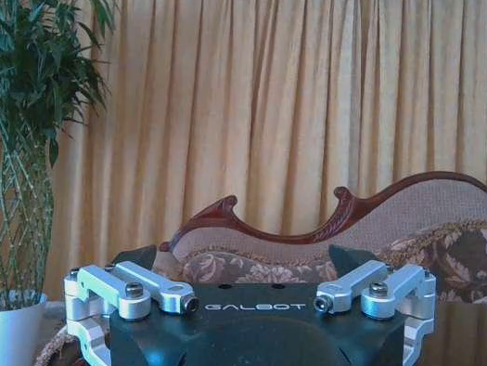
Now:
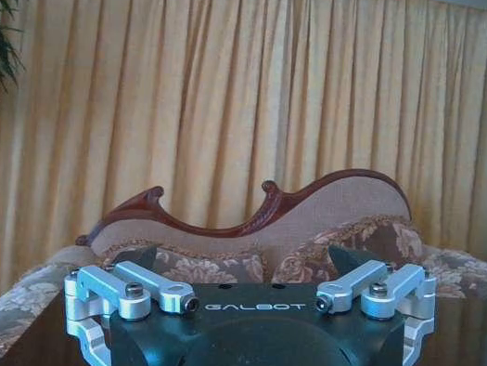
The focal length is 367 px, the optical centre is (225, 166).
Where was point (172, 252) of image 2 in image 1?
[246, 258]
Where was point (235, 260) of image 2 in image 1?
[308, 266]
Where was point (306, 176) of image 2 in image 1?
[383, 180]
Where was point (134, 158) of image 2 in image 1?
[210, 169]
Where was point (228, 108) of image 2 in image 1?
[298, 115]
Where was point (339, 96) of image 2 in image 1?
[416, 94]
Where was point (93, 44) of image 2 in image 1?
[168, 66]
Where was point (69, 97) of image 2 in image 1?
[149, 116]
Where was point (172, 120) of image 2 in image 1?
[243, 131]
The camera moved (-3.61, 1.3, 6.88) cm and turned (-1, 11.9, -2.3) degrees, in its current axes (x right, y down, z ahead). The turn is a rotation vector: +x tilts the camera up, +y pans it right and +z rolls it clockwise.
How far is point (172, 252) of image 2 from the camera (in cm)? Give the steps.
Same point in image 1: (246, 258)
Lens distortion: small
With the camera's turn undone = (246, 258) rotated by (1, -11.9, 2.3) degrees = (166, 251)
Disparity in x = 166 - 172 = -6 px, too small to triangulate
Depth: about 154.3 cm
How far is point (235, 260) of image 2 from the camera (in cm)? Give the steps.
Same point in image 1: (308, 266)
Lens distortion: small
With the camera's turn undone = (308, 266) rotated by (1, -11.9, 2.3) degrees = (226, 259)
Disparity in x = 226 - 235 = -9 px, too small to triangulate
Depth: about 159.9 cm
